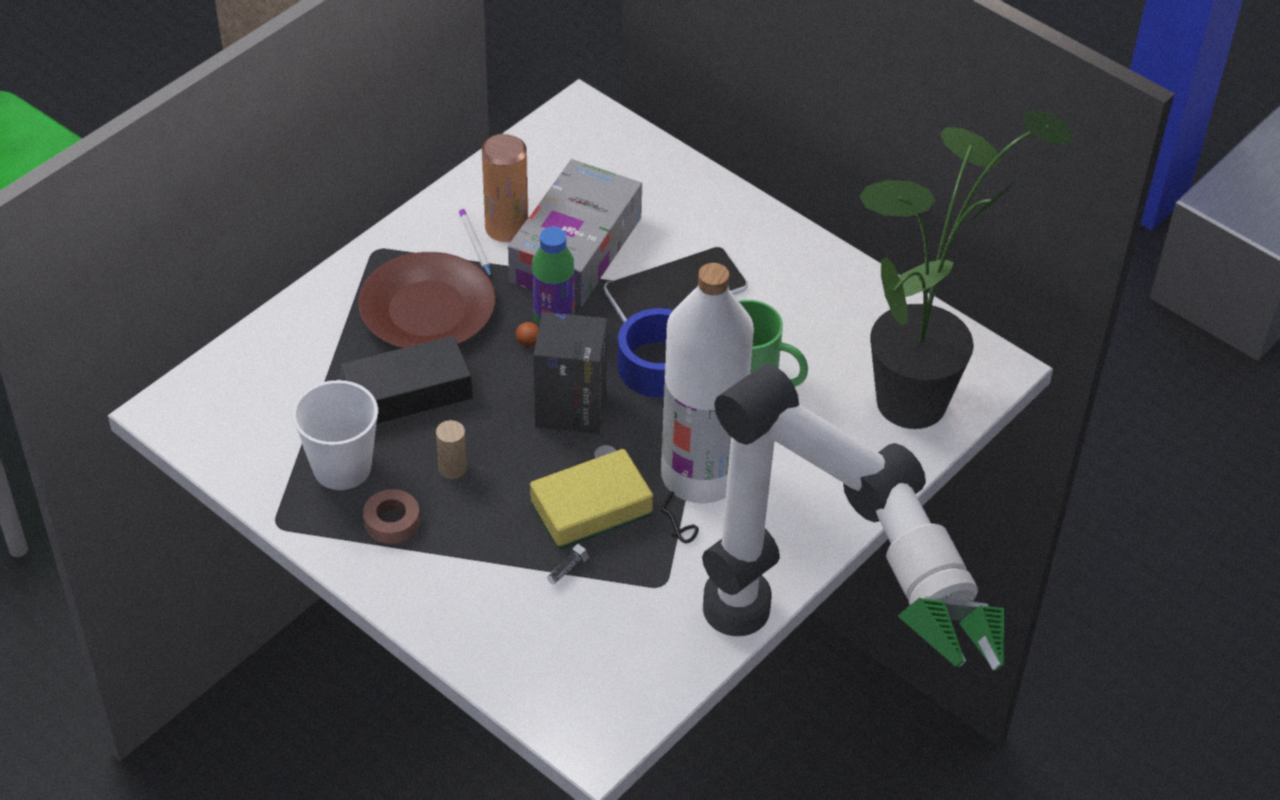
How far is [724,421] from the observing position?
210.9 cm

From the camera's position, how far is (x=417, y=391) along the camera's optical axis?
8.199 ft

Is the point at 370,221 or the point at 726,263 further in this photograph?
the point at 370,221

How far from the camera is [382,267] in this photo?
2.65 metres

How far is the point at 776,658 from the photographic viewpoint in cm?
340.8

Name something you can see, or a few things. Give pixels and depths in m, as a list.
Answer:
- pen [475, 241]: 2.694 m

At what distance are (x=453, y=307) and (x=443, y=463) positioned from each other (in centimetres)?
25.2

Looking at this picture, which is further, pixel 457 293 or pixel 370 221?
pixel 370 221

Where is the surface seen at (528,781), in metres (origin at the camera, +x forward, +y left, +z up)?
(3.259, 0.161, -0.550)

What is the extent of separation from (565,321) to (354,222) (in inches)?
25.44

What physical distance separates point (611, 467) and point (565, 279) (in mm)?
248

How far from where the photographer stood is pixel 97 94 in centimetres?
421.3

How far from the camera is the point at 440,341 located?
254.5 cm

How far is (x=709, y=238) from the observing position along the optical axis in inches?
107.04

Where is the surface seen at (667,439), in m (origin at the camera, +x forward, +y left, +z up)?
(2.407, -0.029, -0.042)

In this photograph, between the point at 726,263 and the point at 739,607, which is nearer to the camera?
the point at 739,607

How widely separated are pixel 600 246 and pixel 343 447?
0.43 meters

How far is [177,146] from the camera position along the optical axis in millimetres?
2652
